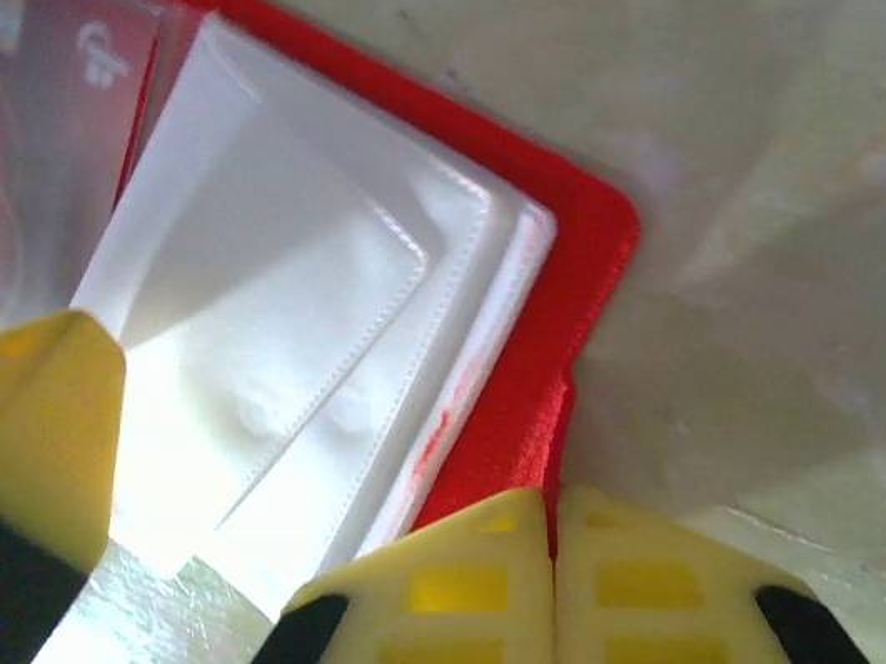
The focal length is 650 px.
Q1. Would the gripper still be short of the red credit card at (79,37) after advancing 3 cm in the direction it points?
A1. Yes.

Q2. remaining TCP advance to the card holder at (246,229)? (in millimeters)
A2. 35 mm.

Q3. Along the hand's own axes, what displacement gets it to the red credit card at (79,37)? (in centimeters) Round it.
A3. 9 cm left, 6 cm up, 6 cm forward.

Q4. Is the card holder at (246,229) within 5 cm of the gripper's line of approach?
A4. No.

